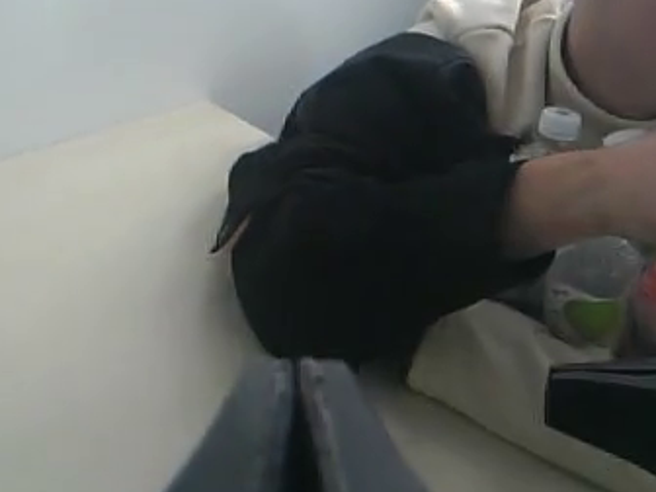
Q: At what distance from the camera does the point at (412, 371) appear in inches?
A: 29.5 inches.
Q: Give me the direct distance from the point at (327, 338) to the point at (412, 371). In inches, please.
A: 4.1 inches.
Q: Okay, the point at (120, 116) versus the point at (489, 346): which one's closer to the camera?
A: The point at (489, 346).
